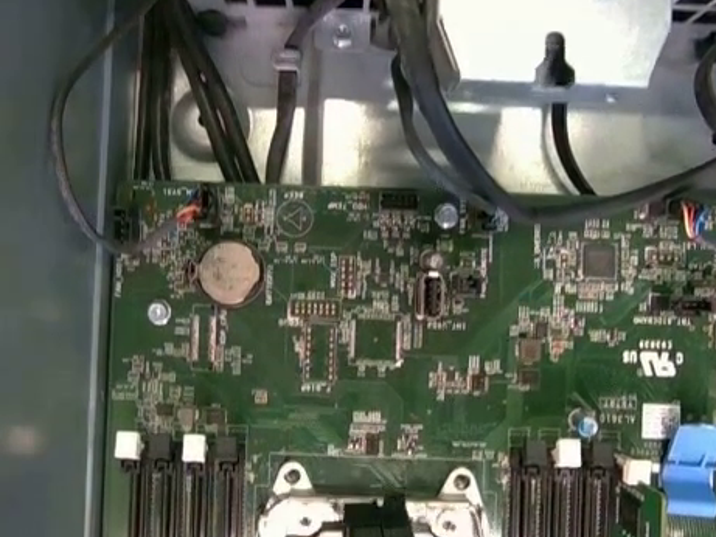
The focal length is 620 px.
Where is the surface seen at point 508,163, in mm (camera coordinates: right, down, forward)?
(54, -37, 222)

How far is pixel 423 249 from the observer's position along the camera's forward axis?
0.677 feet

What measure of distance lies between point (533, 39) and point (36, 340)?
0.141 metres

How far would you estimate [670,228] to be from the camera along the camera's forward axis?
209 millimetres

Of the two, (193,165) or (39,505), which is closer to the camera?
(39,505)

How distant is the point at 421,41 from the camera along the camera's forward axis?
5.37 inches

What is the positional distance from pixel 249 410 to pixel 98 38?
0.420 feet

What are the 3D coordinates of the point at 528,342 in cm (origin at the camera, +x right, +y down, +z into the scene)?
(5.6, 2.4, 20.4)

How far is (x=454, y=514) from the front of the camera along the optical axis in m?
0.198

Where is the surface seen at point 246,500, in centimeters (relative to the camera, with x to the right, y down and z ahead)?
(-3.7, 7.6, 20.0)

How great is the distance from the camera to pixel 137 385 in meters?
0.202

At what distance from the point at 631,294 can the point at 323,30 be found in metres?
0.140

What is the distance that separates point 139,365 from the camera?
0.202 m

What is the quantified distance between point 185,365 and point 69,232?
0.187ft

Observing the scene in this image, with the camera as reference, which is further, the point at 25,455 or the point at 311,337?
the point at 311,337

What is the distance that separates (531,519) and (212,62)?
188 millimetres

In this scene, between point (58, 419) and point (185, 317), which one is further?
point (185, 317)

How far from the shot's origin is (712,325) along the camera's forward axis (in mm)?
208

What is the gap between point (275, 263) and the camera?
0.205 meters

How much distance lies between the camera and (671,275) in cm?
20.8
